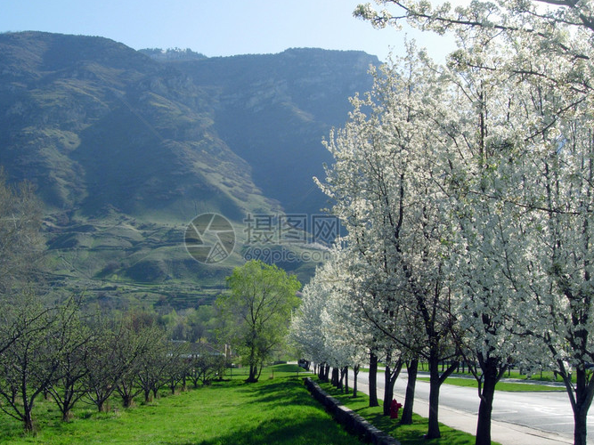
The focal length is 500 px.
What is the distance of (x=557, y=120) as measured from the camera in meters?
7.85

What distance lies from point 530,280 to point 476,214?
1301 mm

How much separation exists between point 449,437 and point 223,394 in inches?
913

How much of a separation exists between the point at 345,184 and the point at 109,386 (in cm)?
1588

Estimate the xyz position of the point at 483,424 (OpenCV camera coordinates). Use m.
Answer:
(4.16, 4.53, 11.35)

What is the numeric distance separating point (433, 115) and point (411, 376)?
9102 mm

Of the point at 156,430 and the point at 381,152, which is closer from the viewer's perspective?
the point at 381,152

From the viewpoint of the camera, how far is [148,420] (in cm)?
2141

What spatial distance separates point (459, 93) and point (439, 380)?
776 centimetres

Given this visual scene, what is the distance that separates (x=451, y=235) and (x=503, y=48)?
316 cm

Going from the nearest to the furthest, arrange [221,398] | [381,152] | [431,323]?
[431,323] → [381,152] → [221,398]

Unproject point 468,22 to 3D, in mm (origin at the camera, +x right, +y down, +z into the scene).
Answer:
(2369, -2764, 7196)

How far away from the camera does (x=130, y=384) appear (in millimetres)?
26418

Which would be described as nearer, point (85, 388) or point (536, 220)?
point (536, 220)

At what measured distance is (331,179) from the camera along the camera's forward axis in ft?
58.0

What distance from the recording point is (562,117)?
7.19 metres

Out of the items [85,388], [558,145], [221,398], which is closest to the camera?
[558,145]

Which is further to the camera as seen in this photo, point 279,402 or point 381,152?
point 279,402

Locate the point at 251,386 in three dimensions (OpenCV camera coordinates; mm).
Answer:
(-3873, 13991, 41857)

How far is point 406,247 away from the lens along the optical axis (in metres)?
13.8

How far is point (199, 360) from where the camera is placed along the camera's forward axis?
42.5 metres

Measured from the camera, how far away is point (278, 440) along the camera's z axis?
1171 cm

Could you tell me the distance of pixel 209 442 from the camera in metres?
13.2
